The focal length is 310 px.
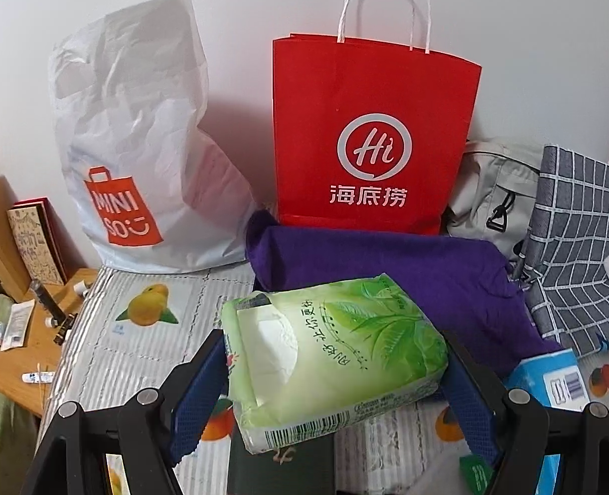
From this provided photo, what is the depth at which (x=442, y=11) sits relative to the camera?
0.301 m

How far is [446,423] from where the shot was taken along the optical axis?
249 mm

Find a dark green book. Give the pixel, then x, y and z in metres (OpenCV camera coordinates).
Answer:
[283, 470], at (-0.019, 0.158, 0.176)

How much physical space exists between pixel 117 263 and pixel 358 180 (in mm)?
347

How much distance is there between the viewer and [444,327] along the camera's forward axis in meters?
0.330

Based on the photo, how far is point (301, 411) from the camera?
0.256 ft

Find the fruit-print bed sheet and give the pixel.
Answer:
(138,346)

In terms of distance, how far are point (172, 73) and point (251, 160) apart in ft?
0.835

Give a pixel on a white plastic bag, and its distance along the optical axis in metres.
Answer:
(138, 146), 0.240 metres

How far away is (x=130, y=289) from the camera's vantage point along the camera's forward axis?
365mm

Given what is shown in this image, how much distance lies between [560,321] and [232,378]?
1.393 ft

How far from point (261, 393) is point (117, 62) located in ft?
0.854

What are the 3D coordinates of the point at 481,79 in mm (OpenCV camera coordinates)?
(265, -263, 361)

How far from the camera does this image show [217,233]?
35.1cm

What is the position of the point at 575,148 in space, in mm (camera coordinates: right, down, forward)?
(535, -206, 409)

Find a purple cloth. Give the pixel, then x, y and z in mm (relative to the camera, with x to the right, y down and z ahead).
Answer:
(402, 271), at (131, 32, 394)

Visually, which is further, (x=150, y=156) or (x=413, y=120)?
(x=413, y=120)

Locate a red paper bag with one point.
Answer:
[373,141]

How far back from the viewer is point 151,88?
8.47 inches

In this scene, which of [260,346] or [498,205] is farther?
[498,205]

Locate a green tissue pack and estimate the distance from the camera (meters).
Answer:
(333,356), 0.090 meters

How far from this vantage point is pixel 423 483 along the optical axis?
0.205 m

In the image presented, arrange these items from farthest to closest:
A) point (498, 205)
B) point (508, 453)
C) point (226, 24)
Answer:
point (498, 205), point (226, 24), point (508, 453)
